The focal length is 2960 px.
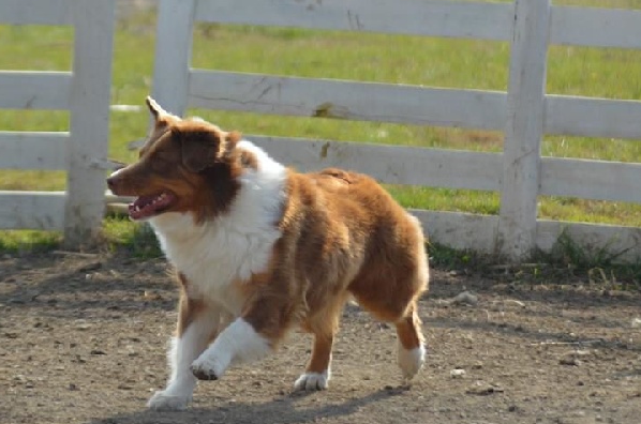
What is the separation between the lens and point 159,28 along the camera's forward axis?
53.1ft

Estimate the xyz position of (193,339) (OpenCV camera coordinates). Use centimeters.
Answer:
(-49, 50, 1145)

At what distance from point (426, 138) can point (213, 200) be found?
30.8 ft

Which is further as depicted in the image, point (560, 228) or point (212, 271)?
point (560, 228)

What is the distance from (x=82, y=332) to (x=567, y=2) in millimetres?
6473

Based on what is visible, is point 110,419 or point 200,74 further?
point 200,74

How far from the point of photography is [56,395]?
11436 millimetres

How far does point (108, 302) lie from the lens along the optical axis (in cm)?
1464

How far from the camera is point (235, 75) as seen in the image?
53.4ft

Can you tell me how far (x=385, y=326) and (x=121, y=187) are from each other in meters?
3.54

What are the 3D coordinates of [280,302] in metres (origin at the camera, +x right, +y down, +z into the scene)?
(-0.15, 0.34, 11.13)

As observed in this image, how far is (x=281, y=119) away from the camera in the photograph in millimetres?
23760

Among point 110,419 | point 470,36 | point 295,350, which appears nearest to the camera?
point 110,419

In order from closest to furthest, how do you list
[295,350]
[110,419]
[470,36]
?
[110,419]
[295,350]
[470,36]

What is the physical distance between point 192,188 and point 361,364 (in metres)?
2.17

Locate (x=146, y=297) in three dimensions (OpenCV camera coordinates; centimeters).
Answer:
(-87, 43, 1484)

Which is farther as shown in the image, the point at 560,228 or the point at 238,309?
the point at 560,228

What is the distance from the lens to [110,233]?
54.5 feet

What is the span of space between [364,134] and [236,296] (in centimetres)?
1043

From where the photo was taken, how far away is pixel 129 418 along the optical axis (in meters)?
10.9

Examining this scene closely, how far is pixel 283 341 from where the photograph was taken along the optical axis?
1121 centimetres

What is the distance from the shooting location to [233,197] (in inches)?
442

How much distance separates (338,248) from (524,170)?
14.6ft
